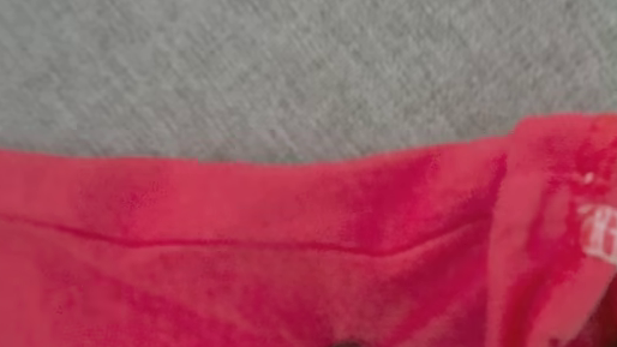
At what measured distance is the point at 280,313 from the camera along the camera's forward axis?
107 mm

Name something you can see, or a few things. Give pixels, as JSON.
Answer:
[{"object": "small white label", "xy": [606, 235]}]

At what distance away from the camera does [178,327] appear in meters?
0.112

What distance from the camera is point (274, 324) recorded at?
10.8 cm

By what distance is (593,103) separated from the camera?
9.3cm

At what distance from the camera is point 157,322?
11.3cm

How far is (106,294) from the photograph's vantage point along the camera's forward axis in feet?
0.378

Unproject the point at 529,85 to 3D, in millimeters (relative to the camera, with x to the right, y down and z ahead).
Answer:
(37, -15, 97)

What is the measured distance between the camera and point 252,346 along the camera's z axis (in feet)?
0.356

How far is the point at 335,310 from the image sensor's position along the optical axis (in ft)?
0.338
